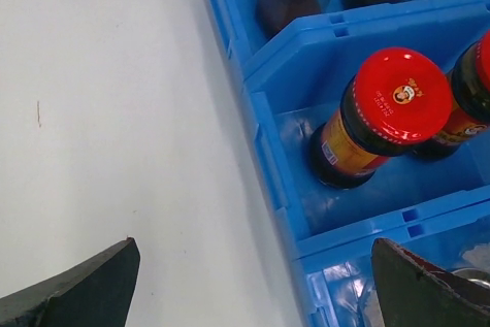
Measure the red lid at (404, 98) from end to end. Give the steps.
Physical span ~ 6.5 cm
Edge pixels: (366, 60), (437, 131)
Span in the image = sqrt((437 - 366)**2 + (131 - 60)**2) = 100 px
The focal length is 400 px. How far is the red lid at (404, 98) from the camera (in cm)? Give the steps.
Depth = focal length * physical span / span in the image = 400 * 6.5 / 100 = 26.0 cm
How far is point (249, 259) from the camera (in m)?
0.356
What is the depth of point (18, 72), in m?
0.364
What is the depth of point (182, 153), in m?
0.370
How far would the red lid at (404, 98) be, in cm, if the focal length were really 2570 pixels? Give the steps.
Depth = focal length * physical span / span in the image = 2570 * 6.5 / 100 = 167.1 cm
